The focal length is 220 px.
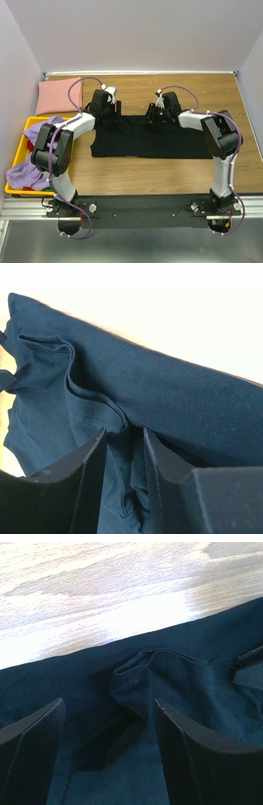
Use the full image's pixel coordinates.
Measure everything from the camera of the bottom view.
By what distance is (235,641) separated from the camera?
0.222 metres

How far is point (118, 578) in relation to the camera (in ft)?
0.639

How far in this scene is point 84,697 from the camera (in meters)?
0.183

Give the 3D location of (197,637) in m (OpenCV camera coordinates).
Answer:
(0.063, -0.035, 0.212)

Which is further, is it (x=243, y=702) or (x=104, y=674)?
(x=243, y=702)

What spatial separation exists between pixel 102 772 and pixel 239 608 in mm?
209

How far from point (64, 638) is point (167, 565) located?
0.120 m

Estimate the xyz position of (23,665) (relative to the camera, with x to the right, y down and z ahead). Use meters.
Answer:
(-0.090, -0.007, 0.174)

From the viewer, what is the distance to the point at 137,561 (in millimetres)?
198

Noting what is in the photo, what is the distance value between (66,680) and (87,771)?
8.1 centimetres

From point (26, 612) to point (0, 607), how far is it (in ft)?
0.068

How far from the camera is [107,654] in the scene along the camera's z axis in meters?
0.189

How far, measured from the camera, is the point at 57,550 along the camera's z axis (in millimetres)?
179

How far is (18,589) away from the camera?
0.172 metres

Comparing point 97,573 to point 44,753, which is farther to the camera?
point 97,573

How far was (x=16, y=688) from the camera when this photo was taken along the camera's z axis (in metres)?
0.167

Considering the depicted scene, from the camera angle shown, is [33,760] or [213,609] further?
[213,609]
